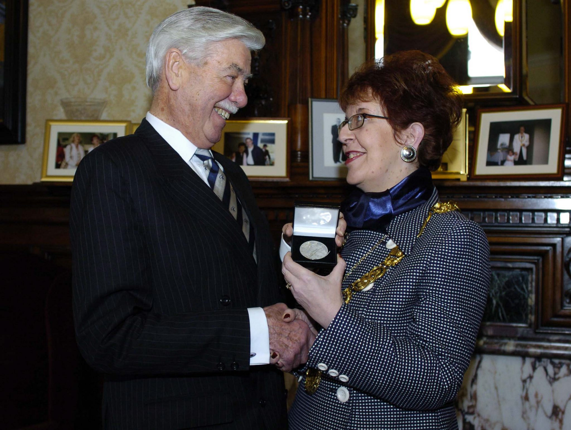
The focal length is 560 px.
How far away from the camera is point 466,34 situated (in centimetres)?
287

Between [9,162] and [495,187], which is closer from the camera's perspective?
[495,187]

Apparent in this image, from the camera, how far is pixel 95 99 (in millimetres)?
3240

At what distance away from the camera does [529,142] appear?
257cm

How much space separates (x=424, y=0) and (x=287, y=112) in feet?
3.04

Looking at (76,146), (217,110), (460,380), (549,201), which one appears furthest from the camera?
(76,146)

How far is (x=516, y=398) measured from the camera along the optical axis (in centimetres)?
263

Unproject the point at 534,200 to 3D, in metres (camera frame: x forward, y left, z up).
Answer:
(2.54, -1.13, 0.07)

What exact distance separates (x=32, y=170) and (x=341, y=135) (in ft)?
7.98

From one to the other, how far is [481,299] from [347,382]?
1.33 feet

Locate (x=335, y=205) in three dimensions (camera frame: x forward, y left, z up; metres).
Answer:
(1.59, -0.14, 0.03)

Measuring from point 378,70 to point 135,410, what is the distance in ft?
4.06

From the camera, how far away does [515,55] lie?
2773 mm

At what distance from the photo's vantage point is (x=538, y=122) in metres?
2.56

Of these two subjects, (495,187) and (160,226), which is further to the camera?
(495,187)

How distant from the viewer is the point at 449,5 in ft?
9.63

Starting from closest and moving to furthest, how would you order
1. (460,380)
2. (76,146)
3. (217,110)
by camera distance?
(460,380) < (217,110) < (76,146)

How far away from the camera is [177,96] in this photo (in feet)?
5.57

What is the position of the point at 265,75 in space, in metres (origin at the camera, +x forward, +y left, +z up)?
(3.10, 0.11, 0.77)

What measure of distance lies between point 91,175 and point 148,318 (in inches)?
15.6

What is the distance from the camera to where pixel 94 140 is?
312 centimetres

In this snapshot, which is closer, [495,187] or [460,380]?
[460,380]

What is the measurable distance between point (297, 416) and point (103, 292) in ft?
2.38
